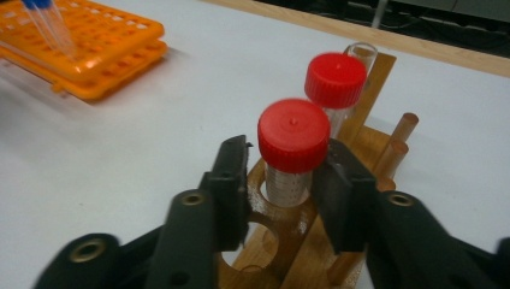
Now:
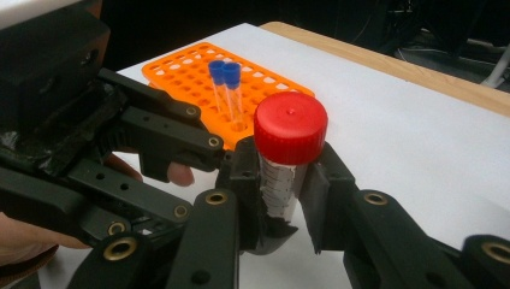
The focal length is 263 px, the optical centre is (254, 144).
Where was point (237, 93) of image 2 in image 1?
[54, 13]
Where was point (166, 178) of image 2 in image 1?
out of view
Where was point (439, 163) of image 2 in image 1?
[280, 74]
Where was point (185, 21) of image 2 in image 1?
out of view
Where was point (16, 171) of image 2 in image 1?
out of view
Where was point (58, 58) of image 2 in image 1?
out of view
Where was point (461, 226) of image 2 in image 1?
hidden
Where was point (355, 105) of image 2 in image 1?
[215, 40]
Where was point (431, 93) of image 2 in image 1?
[283, 24]
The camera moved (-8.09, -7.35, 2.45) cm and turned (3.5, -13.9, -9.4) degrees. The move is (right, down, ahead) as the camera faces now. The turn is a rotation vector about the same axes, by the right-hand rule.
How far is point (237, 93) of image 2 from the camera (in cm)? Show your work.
In image 1: (54, 13)
Lens distortion: small
Without the rotation = (54, 13) rotated by (-3.5, 13.9, 9.4) degrees = (162, 26)
Disparity in x = 162 - 237 = -75 px
Pixels from centre = 162 - 254 = -92 px
Depth = (focal length * move right - pixels from centre * move ahead) / disparity = (263 * (-8.09) - (-92) * 2.45) / (-75) = (-2127.67 - (-225.4)) / (-75) = -1902.27 / (-75) = 25.4 cm
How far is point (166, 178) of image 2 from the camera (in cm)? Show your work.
In image 1: out of view, so can't triangulate
Depth ~ 15.9 cm
